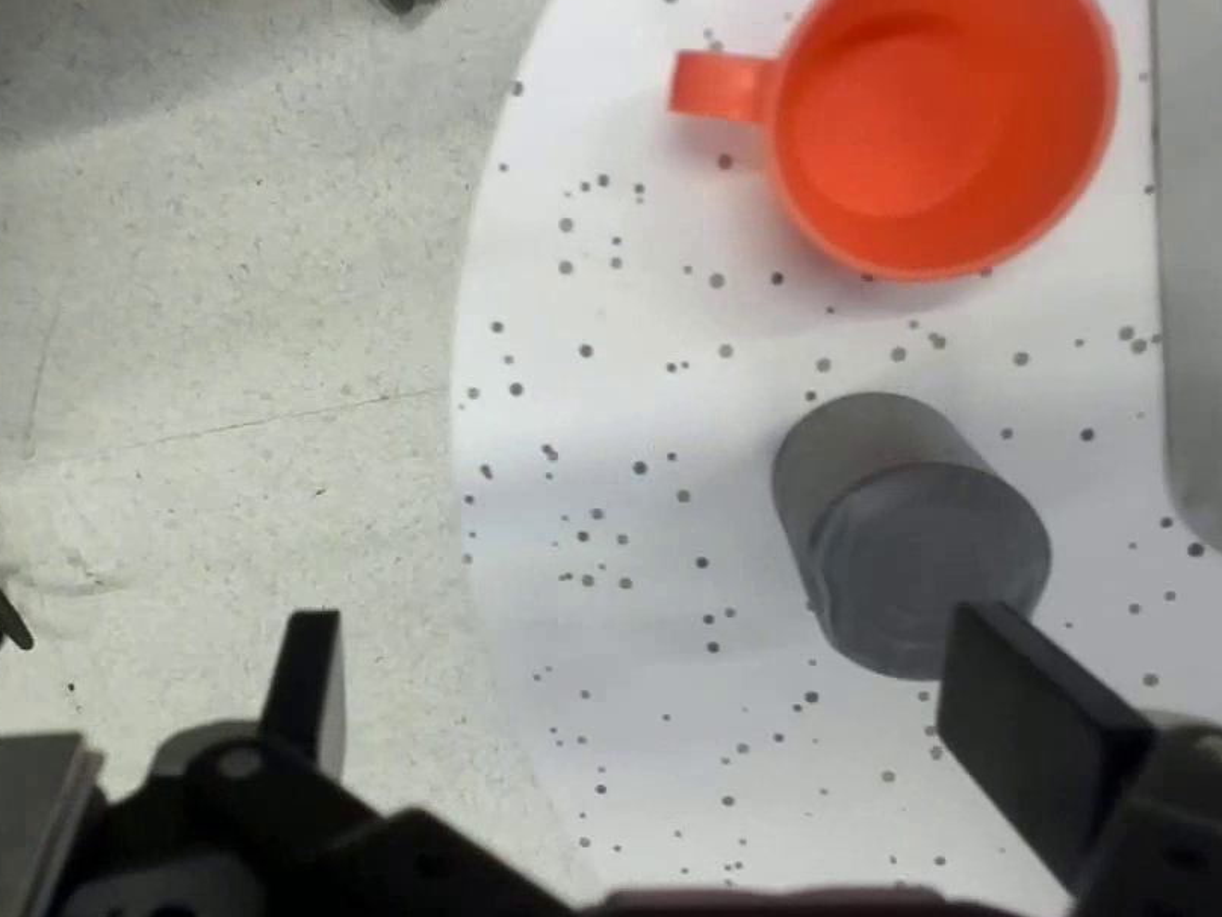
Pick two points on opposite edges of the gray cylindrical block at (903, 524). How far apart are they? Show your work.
Physical size ≈ 4.0 cm
Opposite edges: (805, 591), (988, 468)
Size in pixels = √((988 − 805)² + (591 − 468)²) = 220 px
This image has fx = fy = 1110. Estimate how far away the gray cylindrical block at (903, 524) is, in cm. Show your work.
Depth = focal length × physical size / size in pixels = 1110 × 4.0 / 220 = 20.2 cm
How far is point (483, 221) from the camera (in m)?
0.259
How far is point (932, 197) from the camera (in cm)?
23.5
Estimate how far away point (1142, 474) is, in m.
0.247
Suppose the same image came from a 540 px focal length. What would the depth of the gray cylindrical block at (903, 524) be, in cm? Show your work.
Depth = focal length × physical size / size in pixels = 540 × 4.0 / 220 = 9.8 cm
